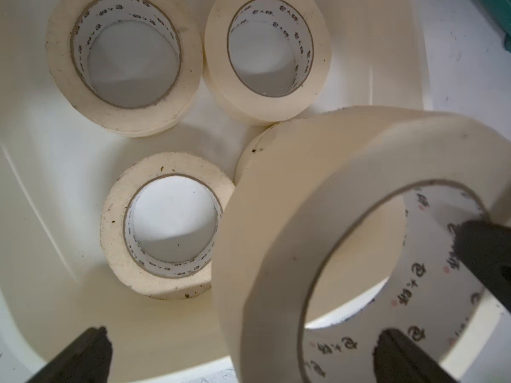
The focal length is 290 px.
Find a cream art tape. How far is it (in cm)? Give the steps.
Location: (266, 97)
Opposite edges: (205, 47), (331, 52)
Size in the image = sqrt((331 - 205)^2 + (52 - 47)^2) = 126 px
True size ≈ 11.3 cm
Depth = focal length * true size / size in the image = 290 * 11.3 / 126 = 26.0 cm
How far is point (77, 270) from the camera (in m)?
0.241
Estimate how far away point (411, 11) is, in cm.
24.0
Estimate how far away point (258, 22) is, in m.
0.278
